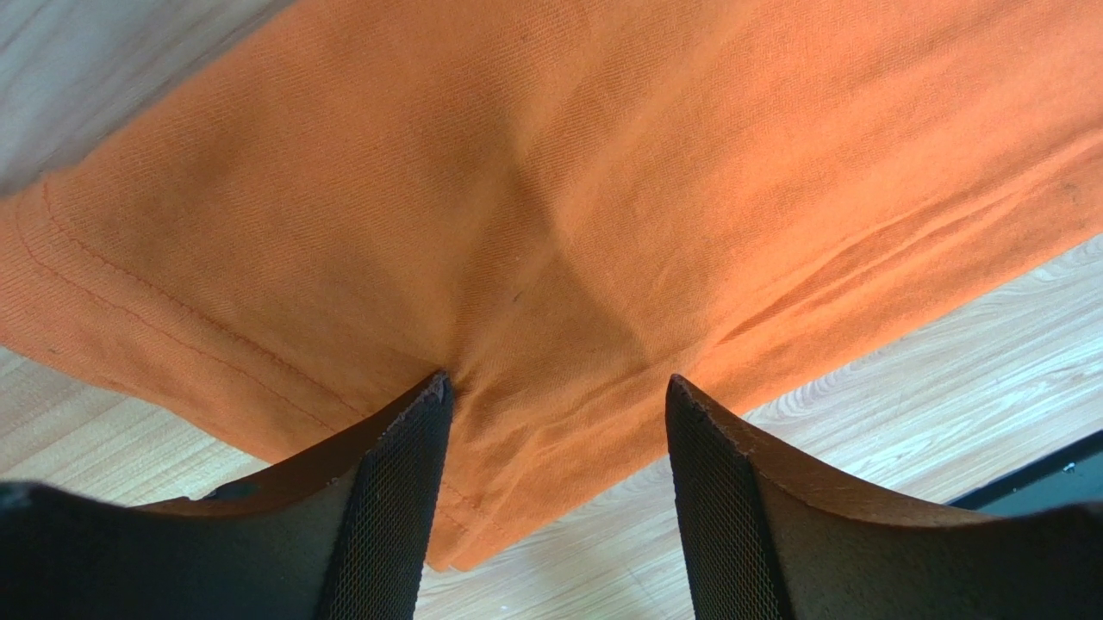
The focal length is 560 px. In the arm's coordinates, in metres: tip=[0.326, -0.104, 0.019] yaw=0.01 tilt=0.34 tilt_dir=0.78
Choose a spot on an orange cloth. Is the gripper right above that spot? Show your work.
Orange cloth: pixel (569, 199)
Spot straight below the gripper: (552, 373)
Gap right in the image ≈ 0.005 m
Gap up in the image ≈ 0.052 m
Image right, in the arm's axes = (cos(yaw), sin(yaw)) = (cos(0.01), sin(0.01)) = (1.000, 0.010)
Image up, in the arm's axes = (-sin(yaw), cos(yaw)) = (-0.010, 1.000)
Move = gap right × image right + gap up × image up = 0.005 × (1.000, 0.010) + 0.052 × (-0.010, 1.000) = (0.004, 0.052) m
Goal = tip + move = (0.326, -0.104) + (0.004, 0.052) = (0.330, -0.052) m
Length of the move = √(0.004² + 0.052²) = 0.052 m
Lined up (within 0.02 m)? 0.052 ≥ 0.02, so no
